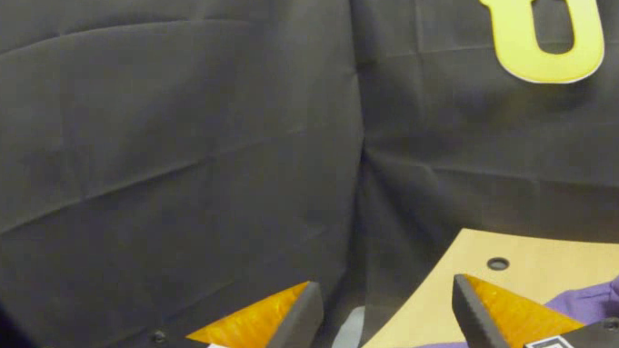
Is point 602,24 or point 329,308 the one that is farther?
point 329,308

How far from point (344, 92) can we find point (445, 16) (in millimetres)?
499

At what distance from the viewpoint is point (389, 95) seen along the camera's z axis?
98.9 cm

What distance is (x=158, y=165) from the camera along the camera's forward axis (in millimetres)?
658

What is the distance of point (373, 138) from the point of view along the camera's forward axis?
1089 mm

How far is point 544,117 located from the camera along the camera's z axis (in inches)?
22.15

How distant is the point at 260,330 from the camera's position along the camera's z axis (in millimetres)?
104

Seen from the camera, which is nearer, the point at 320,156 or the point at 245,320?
the point at 245,320

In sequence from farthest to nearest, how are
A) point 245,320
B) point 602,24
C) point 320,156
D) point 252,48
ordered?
point 320,156 > point 252,48 > point 602,24 > point 245,320

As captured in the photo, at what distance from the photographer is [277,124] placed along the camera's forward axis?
89.1 centimetres

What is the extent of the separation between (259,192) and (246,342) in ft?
2.548

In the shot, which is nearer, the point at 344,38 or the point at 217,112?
the point at 217,112

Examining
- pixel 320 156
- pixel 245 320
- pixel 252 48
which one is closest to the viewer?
pixel 245 320

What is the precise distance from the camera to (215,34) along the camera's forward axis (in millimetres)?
713

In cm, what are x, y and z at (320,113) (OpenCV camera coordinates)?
(3.4, -24.2, 100.6)

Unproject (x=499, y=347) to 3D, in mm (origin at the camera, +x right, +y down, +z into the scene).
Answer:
(58, 70, 66)

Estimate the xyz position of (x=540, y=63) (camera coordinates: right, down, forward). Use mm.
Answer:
(597, -334, 534)

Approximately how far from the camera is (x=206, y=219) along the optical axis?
750 millimetres

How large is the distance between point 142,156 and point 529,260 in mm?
1011

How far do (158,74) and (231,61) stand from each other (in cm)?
22.6

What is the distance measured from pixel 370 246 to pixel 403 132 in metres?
0.590

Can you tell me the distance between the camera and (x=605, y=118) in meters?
0.416

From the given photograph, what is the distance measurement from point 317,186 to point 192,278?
1.797 ft
